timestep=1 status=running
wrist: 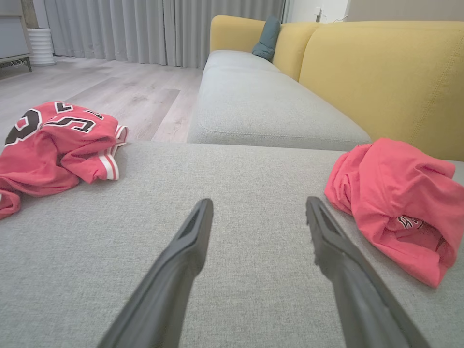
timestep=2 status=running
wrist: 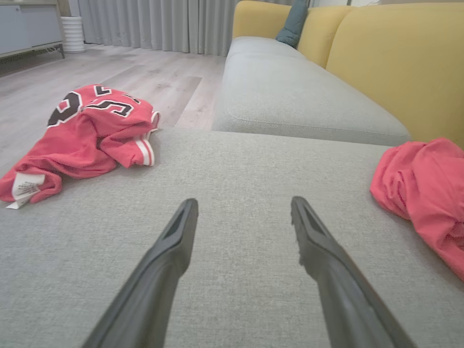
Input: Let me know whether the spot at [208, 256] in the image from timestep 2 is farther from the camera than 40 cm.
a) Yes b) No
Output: b)
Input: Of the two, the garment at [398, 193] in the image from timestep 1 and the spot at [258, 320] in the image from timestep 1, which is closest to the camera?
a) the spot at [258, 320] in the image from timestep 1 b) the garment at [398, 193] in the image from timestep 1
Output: a)
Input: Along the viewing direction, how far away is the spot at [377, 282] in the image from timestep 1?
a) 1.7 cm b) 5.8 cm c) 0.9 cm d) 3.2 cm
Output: b)
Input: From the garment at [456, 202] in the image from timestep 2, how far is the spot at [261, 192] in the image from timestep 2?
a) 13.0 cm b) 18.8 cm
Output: b)
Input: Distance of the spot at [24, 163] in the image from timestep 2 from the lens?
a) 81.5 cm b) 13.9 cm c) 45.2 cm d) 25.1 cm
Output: d)
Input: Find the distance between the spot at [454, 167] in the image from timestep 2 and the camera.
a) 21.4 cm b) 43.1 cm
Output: a)
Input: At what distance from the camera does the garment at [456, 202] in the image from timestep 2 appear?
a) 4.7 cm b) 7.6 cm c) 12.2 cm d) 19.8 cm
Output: d)
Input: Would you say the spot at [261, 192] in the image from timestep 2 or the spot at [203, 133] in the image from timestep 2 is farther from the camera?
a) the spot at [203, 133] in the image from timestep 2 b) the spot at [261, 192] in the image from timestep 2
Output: a)
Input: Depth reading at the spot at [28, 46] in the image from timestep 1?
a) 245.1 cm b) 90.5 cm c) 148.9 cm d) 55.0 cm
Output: a)
